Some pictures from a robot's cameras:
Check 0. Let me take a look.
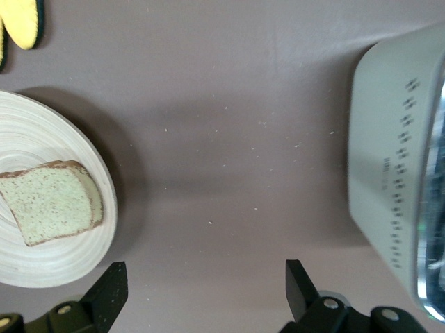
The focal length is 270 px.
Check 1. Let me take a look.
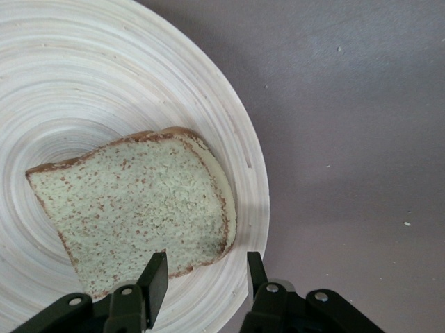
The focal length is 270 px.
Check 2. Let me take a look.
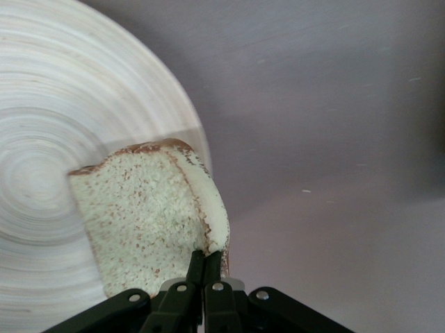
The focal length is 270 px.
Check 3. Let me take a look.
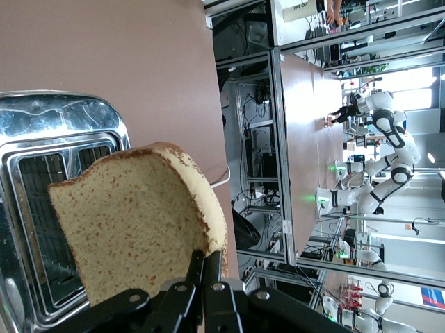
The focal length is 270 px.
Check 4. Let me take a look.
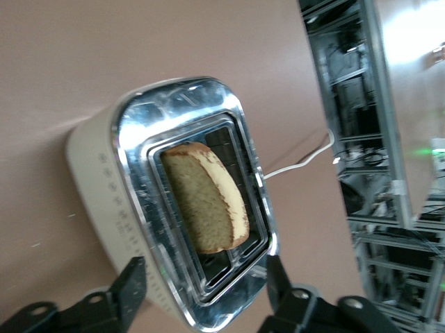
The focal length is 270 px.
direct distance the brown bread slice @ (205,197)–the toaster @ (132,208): 6.1 cm
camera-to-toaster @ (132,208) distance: 21.6 cm
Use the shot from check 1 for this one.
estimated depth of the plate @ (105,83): 18.6 cm
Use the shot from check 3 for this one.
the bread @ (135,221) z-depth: 17.2 cm
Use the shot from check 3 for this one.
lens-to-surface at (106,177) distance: 17.6 cm
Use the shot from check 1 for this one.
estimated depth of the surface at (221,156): 18.4 cm
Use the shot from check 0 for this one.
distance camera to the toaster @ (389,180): 24.7 cm
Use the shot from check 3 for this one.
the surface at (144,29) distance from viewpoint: 57.4 cm
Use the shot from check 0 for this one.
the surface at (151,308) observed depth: 45.9 cm
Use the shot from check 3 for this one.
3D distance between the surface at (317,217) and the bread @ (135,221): 200.3 cm
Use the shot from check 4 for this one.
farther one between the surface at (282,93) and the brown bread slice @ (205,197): the surface at (282,93)
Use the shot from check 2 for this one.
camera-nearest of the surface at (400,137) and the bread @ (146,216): the bread @ (146,216)
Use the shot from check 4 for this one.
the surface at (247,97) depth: 56.6 cm
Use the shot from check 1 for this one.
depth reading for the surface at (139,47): 16.7 cm
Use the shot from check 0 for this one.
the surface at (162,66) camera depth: 33.7 cm
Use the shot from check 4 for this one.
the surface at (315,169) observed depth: 73.0 cm
